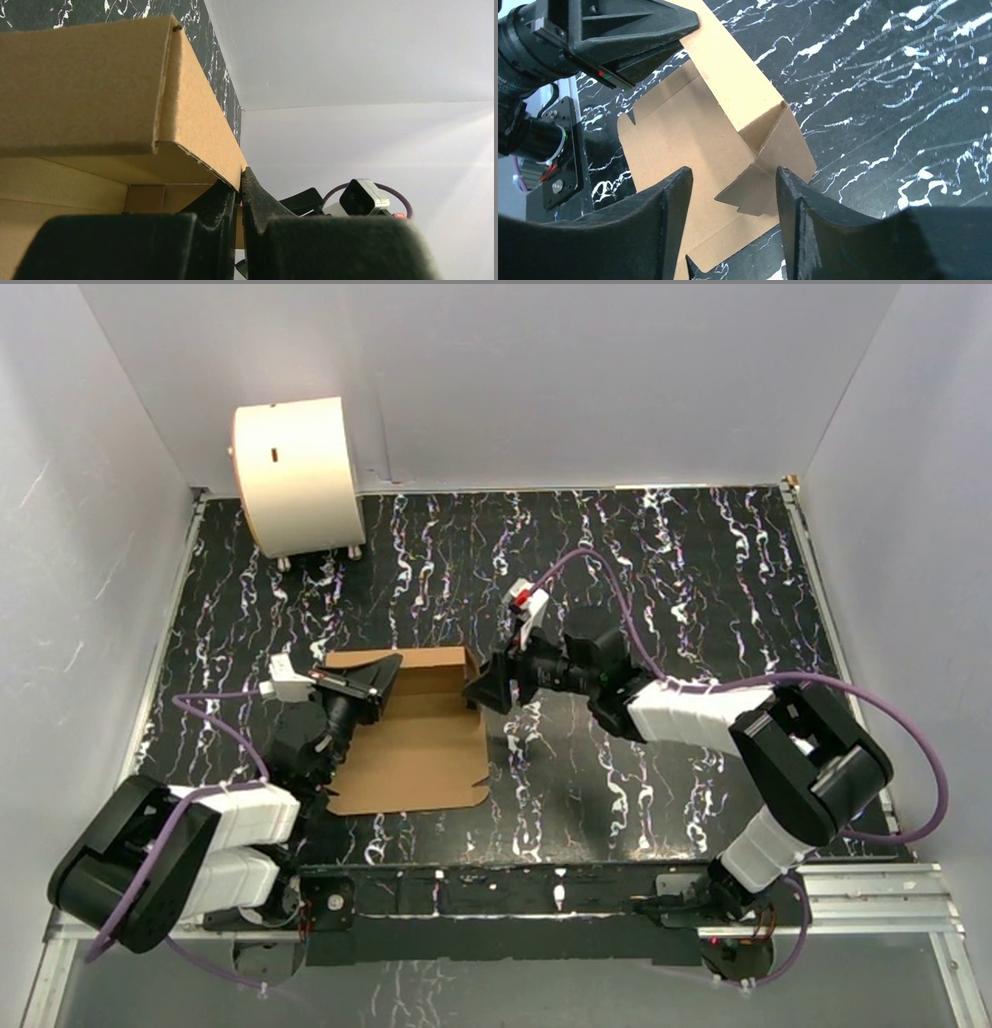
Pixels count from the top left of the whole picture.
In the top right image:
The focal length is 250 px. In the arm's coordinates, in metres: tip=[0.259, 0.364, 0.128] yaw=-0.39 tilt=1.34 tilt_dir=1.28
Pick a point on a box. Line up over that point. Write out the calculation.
Box: at (690, 134)
Where the gripper would land: (780, 206)
Gap right in the image: about -0.107 m
Gap up in the image: about 0.097 m
Image right, in the arm's axes = (cos(yaw), sin(yaw)) = (cos(-0.39), sin(-0.39)) = (0.925, -0.380)
Image up, in the arm's axes = (-sin(yaw), cos(yaw)) = (0.380, 0.925)
Move = gap right * image right + gap up * image up = -0.107 * (0.925, -0.380) + 0.097 * (0.380, 0.925) = (-0.062, 0.130) m
New position = tip + move = (0.259, 0.364) + (-0.062, 0.130) = (0.197, 0.494) m
Distance to move = sqrt((-0.062)^2 + 0.130^2) = 0.144 m
Already lined up (within 0.02 m)? 0.144 >= 0.02, so no
